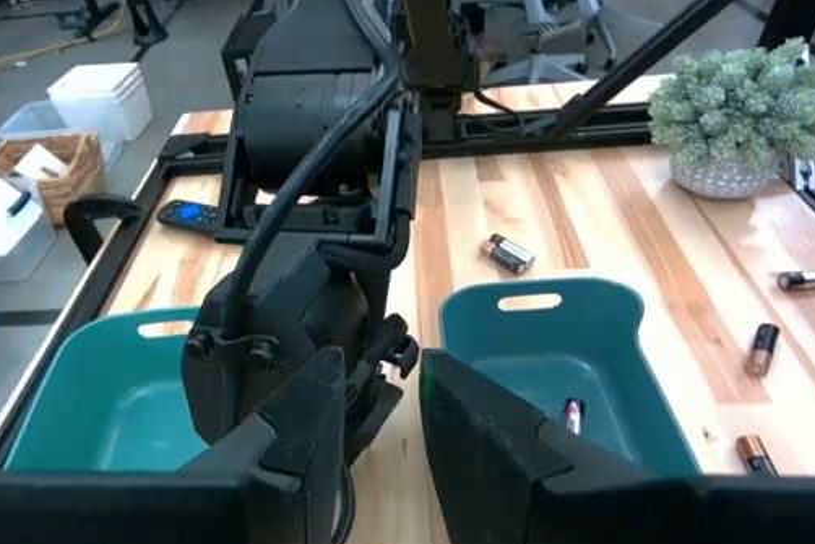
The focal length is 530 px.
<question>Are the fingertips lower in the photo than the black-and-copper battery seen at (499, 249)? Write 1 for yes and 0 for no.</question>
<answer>1</answer>
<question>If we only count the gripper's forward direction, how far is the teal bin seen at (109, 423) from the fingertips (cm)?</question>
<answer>approximately 26.9 cm</answer>
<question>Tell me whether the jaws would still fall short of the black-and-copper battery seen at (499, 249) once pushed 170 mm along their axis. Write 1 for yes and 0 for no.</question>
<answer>1</answer>
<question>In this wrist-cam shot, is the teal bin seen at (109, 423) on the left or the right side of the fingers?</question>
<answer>left</answer>
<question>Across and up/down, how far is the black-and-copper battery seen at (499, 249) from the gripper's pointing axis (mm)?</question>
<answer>150 mm right; 93 mm down</answer>
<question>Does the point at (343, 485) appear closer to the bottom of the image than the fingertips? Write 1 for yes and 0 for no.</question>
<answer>1</answer>
